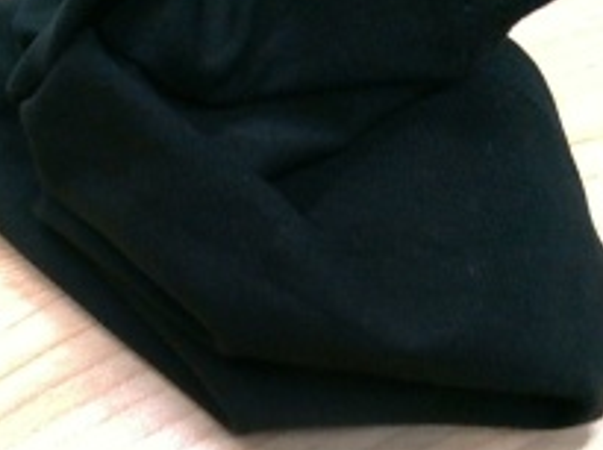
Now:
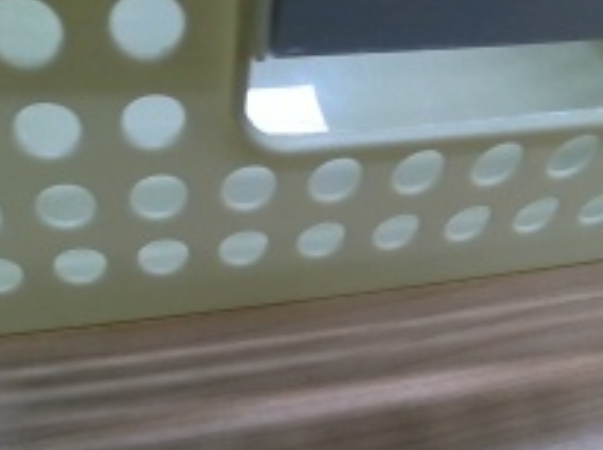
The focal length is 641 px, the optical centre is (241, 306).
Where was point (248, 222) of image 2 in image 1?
out of view
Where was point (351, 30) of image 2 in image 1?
out of view
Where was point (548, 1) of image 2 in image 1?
out of view
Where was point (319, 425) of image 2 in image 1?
out of view
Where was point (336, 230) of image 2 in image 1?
out of view
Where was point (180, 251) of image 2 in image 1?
out of view
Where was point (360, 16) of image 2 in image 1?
out of view
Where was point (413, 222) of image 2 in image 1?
out of view
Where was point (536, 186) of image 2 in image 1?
out of view
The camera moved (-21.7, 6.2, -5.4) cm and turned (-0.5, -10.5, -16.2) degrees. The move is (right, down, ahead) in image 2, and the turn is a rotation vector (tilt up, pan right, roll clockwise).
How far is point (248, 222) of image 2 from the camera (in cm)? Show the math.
Same point in image 1: out of view, so can't triangulate
Depth by eye ≈ 11.2 cm
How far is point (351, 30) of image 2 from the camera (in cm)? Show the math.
Same point in image 1: out of view, so can't triangulate
Depth by eye ≈ 7.1 cm
